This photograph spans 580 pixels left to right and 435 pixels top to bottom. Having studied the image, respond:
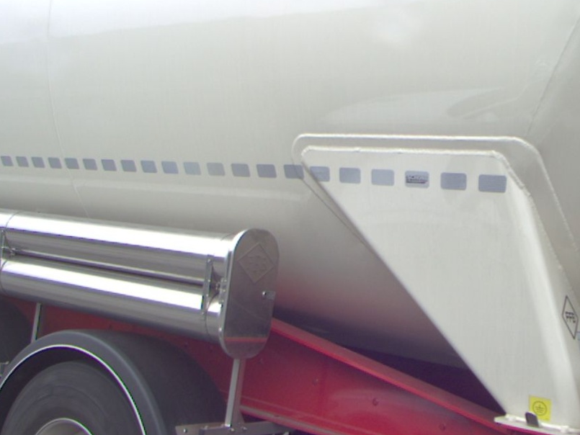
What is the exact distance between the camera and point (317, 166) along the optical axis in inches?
97.1

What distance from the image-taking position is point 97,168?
331cm

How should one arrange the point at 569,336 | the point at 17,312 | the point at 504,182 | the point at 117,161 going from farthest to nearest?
the point at 17,312
the point at 117,161
the point at 569,336
the point at 504,182

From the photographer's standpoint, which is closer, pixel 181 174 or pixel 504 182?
pixel 504 182

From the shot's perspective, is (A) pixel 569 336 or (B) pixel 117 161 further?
(B) pixel 117 161

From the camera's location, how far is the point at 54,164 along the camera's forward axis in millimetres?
3445

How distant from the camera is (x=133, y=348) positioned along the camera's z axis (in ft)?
11.7

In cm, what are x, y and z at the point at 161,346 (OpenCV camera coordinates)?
(-60, 60, 346)

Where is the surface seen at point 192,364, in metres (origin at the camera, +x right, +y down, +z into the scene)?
(-0.44, 0.66, 3.34)

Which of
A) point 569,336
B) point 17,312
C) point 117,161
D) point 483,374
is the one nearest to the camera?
point 569,336

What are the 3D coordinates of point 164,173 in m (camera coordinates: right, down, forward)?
(-0.49, -0.16, 2.99)

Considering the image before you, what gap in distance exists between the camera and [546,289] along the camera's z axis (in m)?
2.13

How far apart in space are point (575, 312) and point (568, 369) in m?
0.21

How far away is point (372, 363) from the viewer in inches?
161

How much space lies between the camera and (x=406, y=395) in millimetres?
2530

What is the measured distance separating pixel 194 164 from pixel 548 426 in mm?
2266

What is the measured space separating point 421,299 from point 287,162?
0.65m

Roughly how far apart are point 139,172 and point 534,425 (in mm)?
2379

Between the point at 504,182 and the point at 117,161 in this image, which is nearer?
the point at 504,182

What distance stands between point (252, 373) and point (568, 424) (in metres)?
1.96

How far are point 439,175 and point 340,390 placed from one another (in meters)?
1.04

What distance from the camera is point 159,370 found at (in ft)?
11.2

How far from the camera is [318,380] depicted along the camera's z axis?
2.81 m
